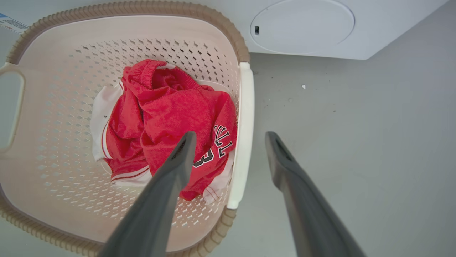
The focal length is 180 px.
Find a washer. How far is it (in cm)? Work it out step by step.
Location: (302, 24)
Edges: (250, 28), (353, 28)
Span in the image = 353 - 250 = 103 px
Physical span ≈ 12.2 cm
Distance = focal length · physical span / span in the image = 180 · 12.2 / 103 = 21.3 cm
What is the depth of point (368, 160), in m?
0.275
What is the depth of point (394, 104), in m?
0.278
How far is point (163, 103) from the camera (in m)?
0.259
